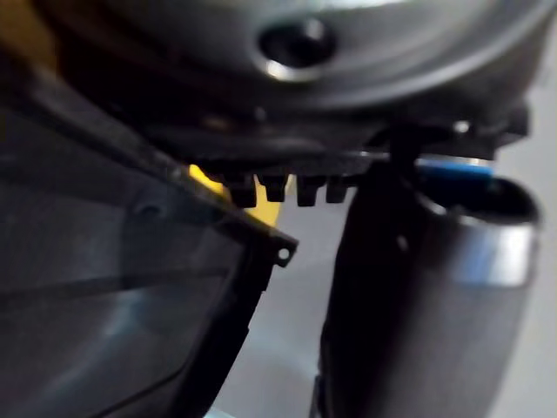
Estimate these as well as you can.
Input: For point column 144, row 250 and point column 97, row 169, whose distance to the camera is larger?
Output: Point column 144, row 250.
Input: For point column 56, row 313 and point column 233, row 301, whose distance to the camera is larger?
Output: Point column 233, row 301.
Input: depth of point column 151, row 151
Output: 7 cm.
